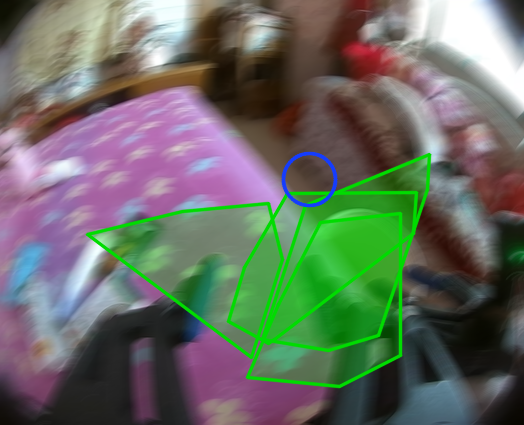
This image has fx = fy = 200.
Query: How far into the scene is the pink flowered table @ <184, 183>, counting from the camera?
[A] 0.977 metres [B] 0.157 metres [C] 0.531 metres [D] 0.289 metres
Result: D
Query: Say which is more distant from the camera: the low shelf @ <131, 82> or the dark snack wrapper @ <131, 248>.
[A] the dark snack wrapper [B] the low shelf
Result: B
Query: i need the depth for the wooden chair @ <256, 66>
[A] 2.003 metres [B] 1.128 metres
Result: B
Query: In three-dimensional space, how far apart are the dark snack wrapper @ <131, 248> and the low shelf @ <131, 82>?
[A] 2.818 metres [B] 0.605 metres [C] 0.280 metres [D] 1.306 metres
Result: D
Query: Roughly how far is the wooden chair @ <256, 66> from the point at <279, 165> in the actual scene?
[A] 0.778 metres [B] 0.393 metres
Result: A
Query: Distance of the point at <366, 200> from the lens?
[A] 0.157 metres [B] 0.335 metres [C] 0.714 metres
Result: C
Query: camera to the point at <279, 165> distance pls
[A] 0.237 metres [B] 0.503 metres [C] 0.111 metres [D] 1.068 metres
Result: D
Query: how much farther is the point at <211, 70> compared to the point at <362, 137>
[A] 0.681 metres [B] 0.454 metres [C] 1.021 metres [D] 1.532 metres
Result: A
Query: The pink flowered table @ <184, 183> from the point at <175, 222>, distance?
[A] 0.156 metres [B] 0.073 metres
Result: B
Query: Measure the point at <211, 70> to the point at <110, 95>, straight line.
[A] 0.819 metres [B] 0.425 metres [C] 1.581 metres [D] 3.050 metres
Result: A
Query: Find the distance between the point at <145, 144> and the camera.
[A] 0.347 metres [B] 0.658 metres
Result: A
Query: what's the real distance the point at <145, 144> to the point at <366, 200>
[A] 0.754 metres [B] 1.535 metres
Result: A
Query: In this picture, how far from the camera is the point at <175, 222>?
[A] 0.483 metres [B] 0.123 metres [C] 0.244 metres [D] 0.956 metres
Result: C
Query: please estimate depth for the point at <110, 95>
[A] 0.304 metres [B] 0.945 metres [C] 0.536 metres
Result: B
